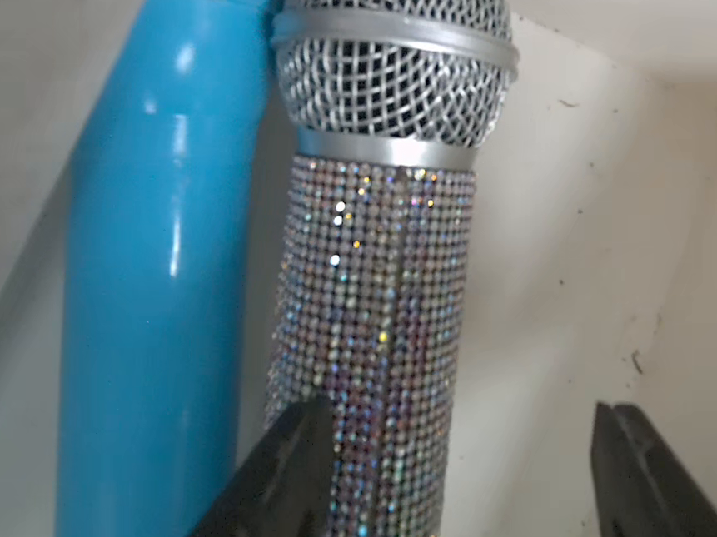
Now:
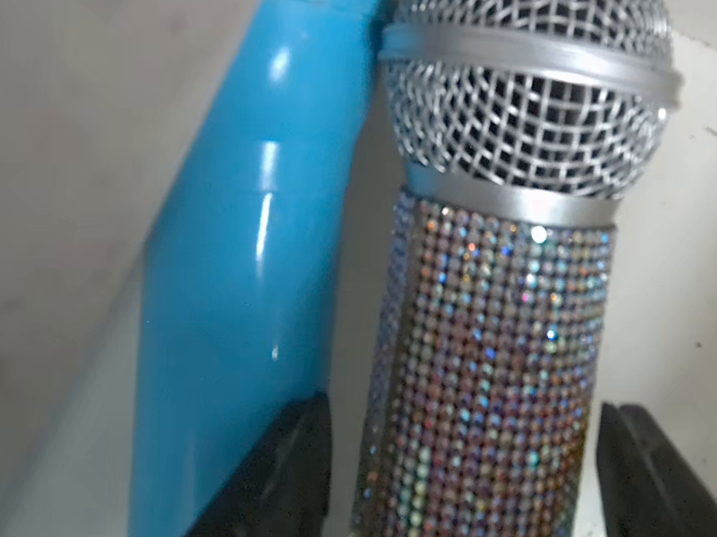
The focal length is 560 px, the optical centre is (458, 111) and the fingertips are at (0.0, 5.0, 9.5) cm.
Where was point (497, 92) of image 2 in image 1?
[371, 60]
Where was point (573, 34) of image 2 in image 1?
[429, 14]
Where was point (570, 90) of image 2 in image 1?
[427, 56]
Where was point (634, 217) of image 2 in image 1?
[502, 175]
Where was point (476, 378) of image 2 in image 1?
[360, 298]
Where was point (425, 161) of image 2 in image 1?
[313, 122]
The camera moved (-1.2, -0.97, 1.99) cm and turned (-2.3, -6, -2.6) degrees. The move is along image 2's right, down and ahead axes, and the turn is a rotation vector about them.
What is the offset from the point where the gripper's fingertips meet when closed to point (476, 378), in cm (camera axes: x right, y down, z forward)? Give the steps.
Match in image 1: (360, 298)
Lens distortion: small
Without the rotation = (360, 298) rotated by (2.3, 6, 2.6) degrees = (413, 268)
Shift in y = 268 - 378 = -110 px
Pixels from centre = 268 - 111 = 157 px
Depth = (focal length * move down - pixels from centre * move ahead) / shift = (560 * (-0.97) - 157 * 1.99) / (-110) = (-543.2 - 312.43) / (-110) = -855.63 / (-110) = 7.8 cm
Right of the camera ≈ 0.2 cm
Down from the camera ≈ 3.5 cm
Offset = (right, down, depth) - fingertips = (0.2, 3.5, 7.8) - (0.0, 5.0, 9.5) = (0.2, -1.5, -1.7) cm
Between the fingers? no
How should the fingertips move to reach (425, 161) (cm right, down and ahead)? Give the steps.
Match in image 1: (313, 122)
Lens distortion: small
Without the rotation = (313, 122) rotated by (2.3, 6, 2.6) degrees = (374, 94)
Shift in y = 94 - 161 = -67 px
Pixels from centre = 94 - 111 = -17 px
Depth = (focal length * move down - pixels from centre * move ahead) / shift = (560 * (-0.97) - (-17) * 1.99) / (-67) = (-543.2 - (-33.83)) / (-67) = -509.37 / (-67) = 7.6 cm
Right of the camera = (x - centre x) * depth / focal length = (425 - 458) * 7.6 / 560 = -0.4 cm
Down from the camera = (y - centre y) * depth / focal length = (161 - 111) * 7.6 / 560 = 0.7 cm
Offset = (right, down, depth) - fingertips = (-0.4, 0.7, 7.6) - (0.0, 5.0, 9.5) = (-0.4, -4.3, -1.9) cm
Between the fingers? no
